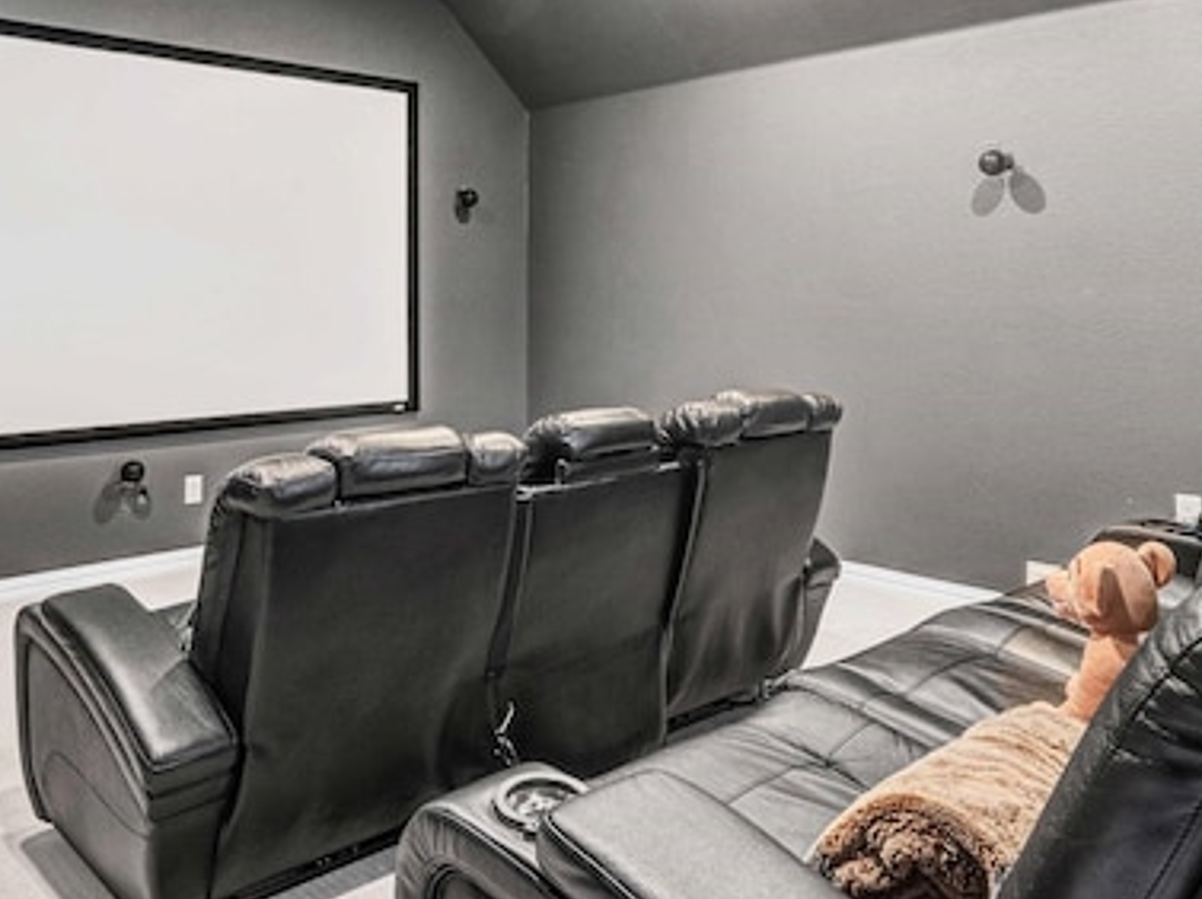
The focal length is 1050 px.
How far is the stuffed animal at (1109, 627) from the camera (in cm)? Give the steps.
Edges: (1170, 549), (1062, 710)
True size ≈ 30.1 cm
Size in the image = √((1170 − 1062)² + (710 − 549)²) = 194 px
Distance = focal length × true size ÷ size in the image = 1050 × 30.1 ÷ 194 = 162.9 cm
